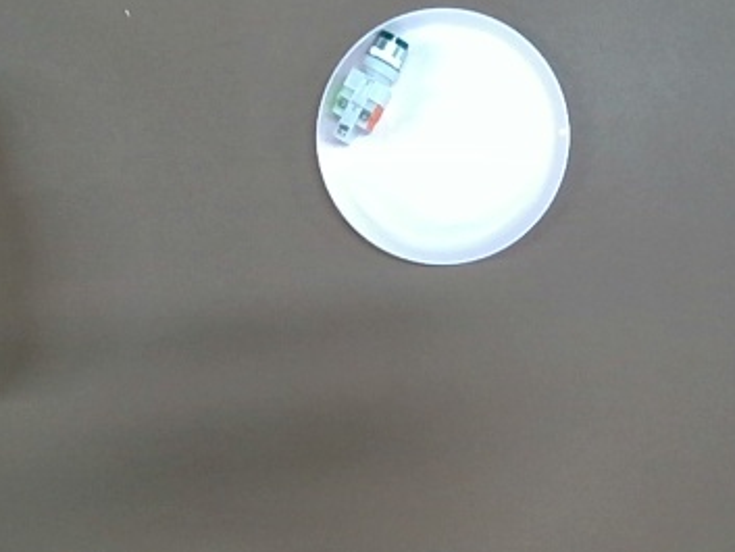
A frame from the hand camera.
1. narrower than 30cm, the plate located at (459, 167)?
yes
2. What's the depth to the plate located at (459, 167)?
Roughly 0.603m from the viewpoint.
